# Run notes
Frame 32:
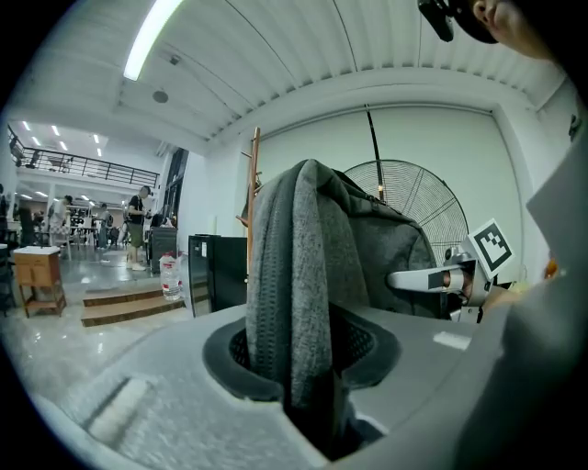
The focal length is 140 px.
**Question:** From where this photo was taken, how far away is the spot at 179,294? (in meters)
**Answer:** 1.62 m

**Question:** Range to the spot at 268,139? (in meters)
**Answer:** 1.87 m

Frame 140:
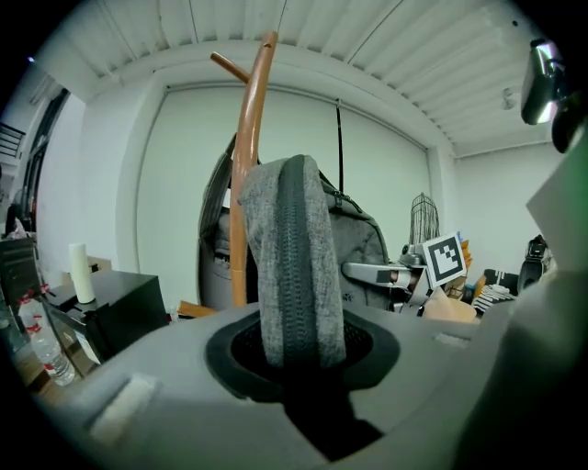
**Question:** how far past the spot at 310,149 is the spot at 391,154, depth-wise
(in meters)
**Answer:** 0.27 m

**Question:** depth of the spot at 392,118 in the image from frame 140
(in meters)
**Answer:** 1.23 m

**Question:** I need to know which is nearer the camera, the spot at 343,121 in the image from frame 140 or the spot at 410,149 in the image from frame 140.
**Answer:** The spot at 343,121 in the image from frame 140

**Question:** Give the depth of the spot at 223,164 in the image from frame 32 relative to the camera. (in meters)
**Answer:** 2.06 m

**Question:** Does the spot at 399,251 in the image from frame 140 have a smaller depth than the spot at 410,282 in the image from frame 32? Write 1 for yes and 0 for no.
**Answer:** 0

